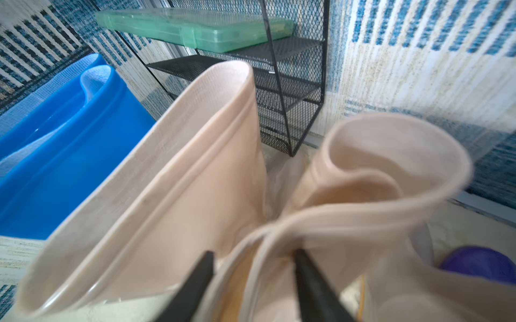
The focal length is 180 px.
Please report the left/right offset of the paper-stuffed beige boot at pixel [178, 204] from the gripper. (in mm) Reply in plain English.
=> The lateral move that lines the hand up with the paper-stuffed beige boot at pixel [178, 204] is 47 millimeters left.
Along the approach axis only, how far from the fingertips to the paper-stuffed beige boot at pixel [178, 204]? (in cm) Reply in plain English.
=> The paper-stuffed beige boot at pixel [178, 204] lies ahead of the gripper tips, along the gripper axis, by 2.4 centimeters.
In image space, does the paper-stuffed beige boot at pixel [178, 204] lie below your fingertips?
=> No.
